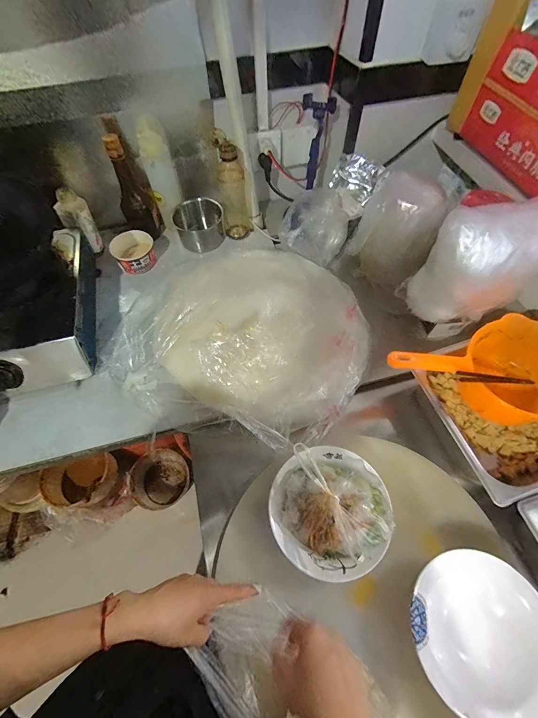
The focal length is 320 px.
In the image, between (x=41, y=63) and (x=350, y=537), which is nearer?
(x=350, y=537)

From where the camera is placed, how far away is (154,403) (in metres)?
0.599

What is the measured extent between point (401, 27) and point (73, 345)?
86.6 centimetres

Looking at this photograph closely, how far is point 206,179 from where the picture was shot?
87.9 cm

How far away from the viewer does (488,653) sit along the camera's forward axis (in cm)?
42.4

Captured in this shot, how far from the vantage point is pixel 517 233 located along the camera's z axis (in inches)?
18.30

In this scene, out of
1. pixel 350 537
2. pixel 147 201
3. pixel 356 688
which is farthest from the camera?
pixel 147 201

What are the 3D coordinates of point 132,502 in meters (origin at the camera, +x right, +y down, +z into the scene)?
(-0.498, 0.522, 1.157)

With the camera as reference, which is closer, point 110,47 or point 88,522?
point 110,47

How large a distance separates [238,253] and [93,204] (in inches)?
19.80

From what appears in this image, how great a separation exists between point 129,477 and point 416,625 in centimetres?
100.3

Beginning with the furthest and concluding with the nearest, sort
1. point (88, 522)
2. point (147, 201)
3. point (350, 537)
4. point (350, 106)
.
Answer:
point (88, 522)
point (147, 201)
point (350, 106)
point (350, 537)

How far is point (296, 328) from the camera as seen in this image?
21.13 inches

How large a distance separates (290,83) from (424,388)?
2.462ft

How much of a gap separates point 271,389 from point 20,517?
1.354 m

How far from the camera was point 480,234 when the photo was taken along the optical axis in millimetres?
470

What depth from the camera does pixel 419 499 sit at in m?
0.599

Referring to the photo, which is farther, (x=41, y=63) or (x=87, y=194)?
(x=87, y=194)

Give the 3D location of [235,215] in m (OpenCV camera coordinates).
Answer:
(-0.088, -0.380, 0.844)

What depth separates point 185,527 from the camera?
1.356 metres

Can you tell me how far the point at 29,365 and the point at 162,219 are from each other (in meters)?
0.510

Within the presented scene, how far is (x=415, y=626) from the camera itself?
430 millimetres

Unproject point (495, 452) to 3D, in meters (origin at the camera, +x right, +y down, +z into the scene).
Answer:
(0.426, 0.176, 0.597)
